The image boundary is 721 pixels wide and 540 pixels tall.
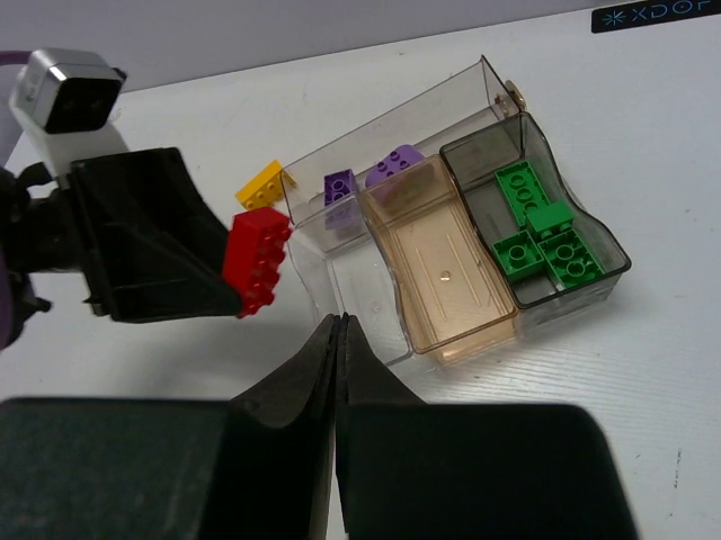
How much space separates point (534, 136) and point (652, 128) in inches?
4.61

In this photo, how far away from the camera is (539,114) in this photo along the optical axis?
43.4 centimetres

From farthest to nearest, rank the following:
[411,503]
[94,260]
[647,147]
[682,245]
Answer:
[647,147] > [682,245] > [94,260] > [411,503]

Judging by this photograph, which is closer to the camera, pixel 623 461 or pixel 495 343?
pixel 623 461

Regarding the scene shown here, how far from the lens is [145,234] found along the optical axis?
260mm

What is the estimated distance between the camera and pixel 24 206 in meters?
0.299

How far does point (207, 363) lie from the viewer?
0.471 metres

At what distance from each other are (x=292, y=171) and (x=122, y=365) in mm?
307

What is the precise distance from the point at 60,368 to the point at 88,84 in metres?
0.443

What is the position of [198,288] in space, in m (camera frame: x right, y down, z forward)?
(-0.098, 0.007, 0.267)

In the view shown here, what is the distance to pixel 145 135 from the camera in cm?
68.2

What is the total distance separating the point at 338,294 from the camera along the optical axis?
443 millimetres

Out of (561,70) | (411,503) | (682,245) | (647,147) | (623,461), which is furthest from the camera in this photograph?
(561,70)

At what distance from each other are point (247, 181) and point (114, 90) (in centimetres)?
28.4

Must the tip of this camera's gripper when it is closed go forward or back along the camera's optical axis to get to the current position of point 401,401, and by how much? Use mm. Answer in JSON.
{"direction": "back", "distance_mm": 73}

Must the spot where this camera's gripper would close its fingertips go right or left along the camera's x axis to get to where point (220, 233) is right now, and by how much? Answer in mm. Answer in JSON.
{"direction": "left", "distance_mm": 90}

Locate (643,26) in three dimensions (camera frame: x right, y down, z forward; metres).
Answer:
(0.276, -0.245, 0.426)

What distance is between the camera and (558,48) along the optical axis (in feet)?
1.487

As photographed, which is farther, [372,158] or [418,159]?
[372,158]

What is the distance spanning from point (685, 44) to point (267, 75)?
48.8 cm

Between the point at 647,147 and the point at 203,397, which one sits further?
the point at 203,397

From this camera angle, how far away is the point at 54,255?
29.4 centimetres

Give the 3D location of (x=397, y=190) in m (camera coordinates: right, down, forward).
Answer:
(0.033, -0.079, 0.406)

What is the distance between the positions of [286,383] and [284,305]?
38.0 centimetres

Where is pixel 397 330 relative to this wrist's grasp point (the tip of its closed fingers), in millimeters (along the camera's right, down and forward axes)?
(39, 32, 255)

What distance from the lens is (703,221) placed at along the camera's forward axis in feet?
1.121

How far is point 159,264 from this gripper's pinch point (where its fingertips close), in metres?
0.167
